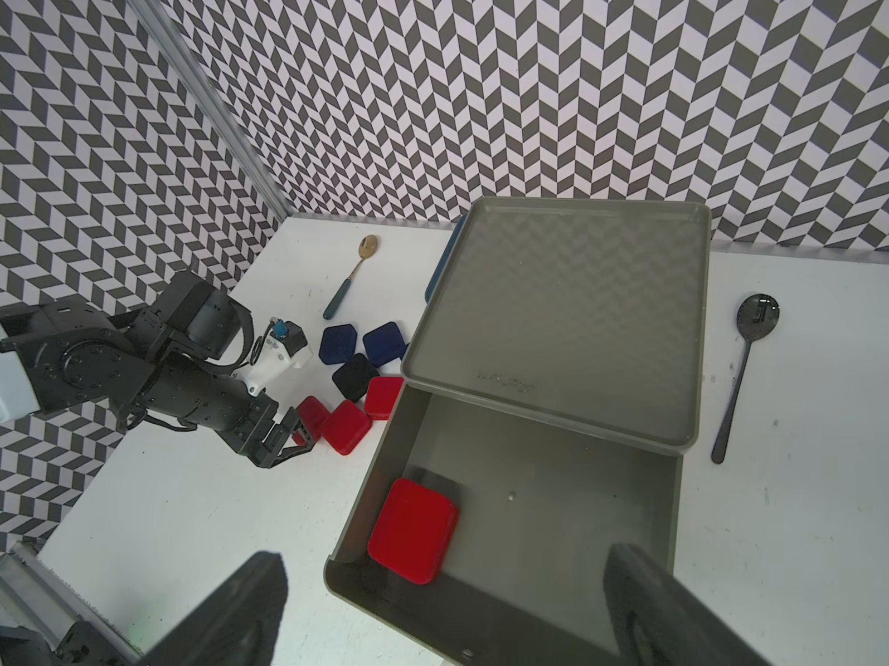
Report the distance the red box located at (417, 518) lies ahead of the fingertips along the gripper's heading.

0.131 metres

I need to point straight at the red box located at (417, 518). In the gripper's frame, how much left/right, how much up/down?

0.009 metres to the left and 0.140 metres down

